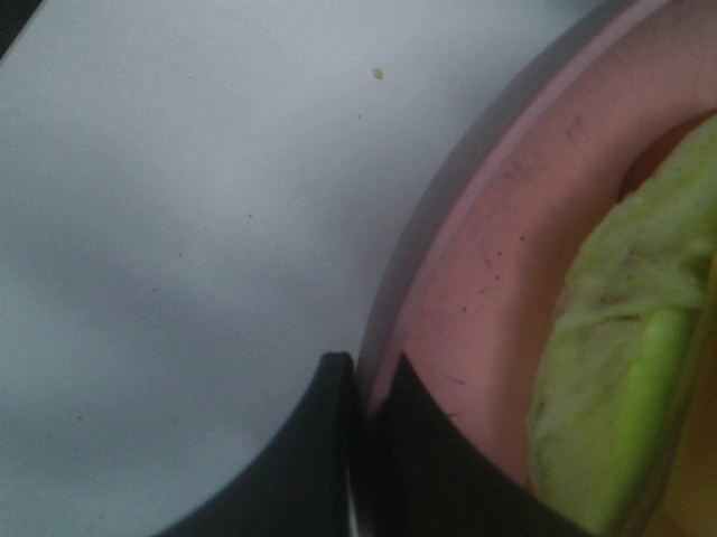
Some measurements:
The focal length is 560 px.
Q: distance between the spot at pixel x=372, y=31 and the spot at pixel x=105, y=414?
[a] 2.4 inches [b] 6.4 inches [c] 4.0 inches

[b]

Q: distance between the spot at pixel x=681, y=194 and the spot at pixel x=178, y=147?
[a] 1.2 inches [b] 2.6 inches [c] 5.6 inches

[c]

Q: distance between the spot at pixel x=85, y=271 and the spot at pixel x=161, y=310?
[a] 1.1 inches [b] 5.2 inches [c] 0.5 inches [d] 2.4 inches

[a]

What's the range from the camera to the spot at pixel x=105, y=414?
[a] 31.5 inches [b] 7.9 inches [c] 15.8 inches

[b]

Which one is more distant from the lens: the spot at pixel x=161, y=310 or the spot at pixel x=681, y=194?
[a] the spot at pixel x=681, y=194 [b] the spot at pixel x=161, y=310

[b]

what is distance of the spot at pixel x=85, y=271 to the camera
[a] 7.2 inches [b] 3.9 inches

[a]

